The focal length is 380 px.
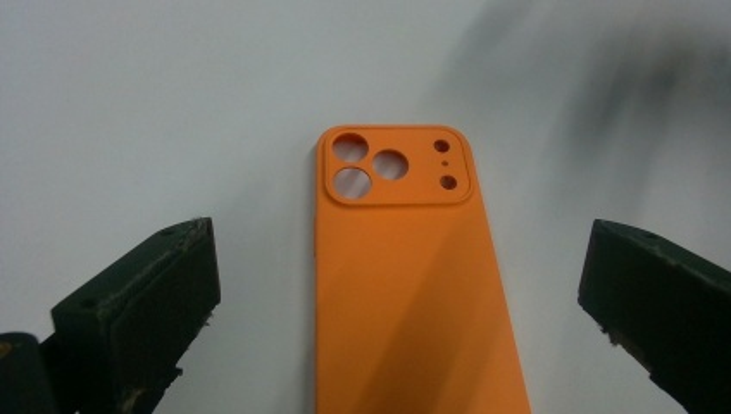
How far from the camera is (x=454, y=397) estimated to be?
0.130 meters

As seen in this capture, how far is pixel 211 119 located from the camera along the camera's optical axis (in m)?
0.193

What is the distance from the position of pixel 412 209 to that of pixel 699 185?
0.509ft

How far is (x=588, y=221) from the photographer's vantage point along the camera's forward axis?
0.179 meters

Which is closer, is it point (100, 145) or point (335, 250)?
point (335, 250)

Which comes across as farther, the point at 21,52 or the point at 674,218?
the point at 21,52

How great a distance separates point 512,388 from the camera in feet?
0.435

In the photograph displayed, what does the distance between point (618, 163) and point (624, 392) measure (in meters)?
0.113

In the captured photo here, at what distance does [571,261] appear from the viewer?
16.9cm

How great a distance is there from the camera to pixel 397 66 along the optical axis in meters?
0.219

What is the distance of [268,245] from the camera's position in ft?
0.536

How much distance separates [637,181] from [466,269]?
113 mm

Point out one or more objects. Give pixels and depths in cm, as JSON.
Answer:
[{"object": "case", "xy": [414, 285], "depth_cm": 14.7}]

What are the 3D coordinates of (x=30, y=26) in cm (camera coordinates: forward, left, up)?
(21.7, 19.5, 10.5)

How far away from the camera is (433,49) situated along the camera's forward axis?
0.227 meters

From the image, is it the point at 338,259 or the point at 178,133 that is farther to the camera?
the point at 178,133

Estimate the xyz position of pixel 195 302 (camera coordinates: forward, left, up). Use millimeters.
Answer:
(78, 36, -20)

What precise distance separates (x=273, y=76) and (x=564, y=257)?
0.176 m
